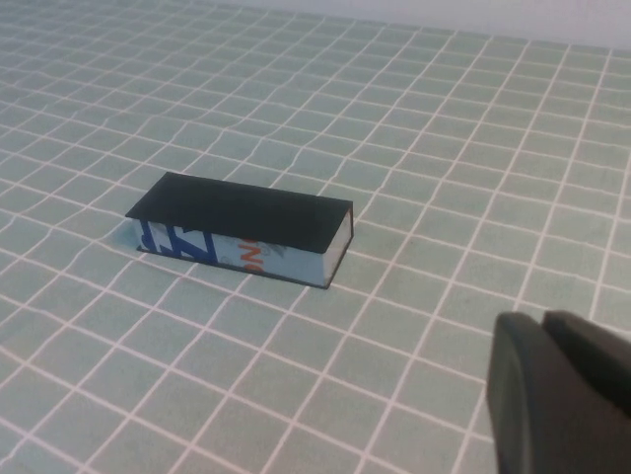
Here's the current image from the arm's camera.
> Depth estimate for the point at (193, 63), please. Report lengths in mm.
About 855 millimeters.
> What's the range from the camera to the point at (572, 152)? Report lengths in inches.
About 23.8 inches.
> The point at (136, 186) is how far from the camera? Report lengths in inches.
About 24.3 inches.
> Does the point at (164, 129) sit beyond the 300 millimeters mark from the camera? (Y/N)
Y.
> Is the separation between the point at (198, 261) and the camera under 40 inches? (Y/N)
Y.
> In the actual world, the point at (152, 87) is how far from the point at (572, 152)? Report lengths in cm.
About 52.8 centimeters.
